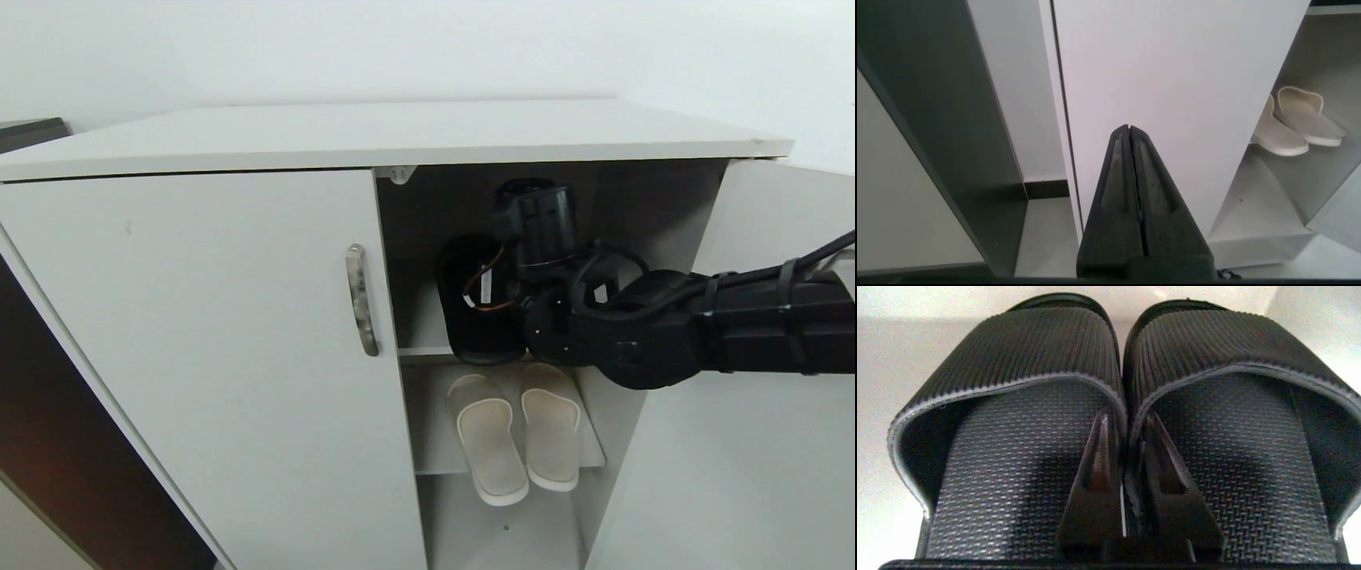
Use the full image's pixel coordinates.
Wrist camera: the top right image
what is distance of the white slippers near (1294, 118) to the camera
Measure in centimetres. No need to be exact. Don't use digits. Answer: Forty-five centimetres
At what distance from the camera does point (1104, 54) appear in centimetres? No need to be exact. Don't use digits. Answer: Twenty-five centimetres
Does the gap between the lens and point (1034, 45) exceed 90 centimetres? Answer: No
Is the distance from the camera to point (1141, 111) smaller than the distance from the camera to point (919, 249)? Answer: Yes
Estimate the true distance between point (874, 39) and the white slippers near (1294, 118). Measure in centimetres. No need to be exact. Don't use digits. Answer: Fifty-eight centimetres
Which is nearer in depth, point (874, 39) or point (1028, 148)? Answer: Point (874, 39)
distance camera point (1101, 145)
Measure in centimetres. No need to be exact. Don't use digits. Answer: Thirty-two centimetres
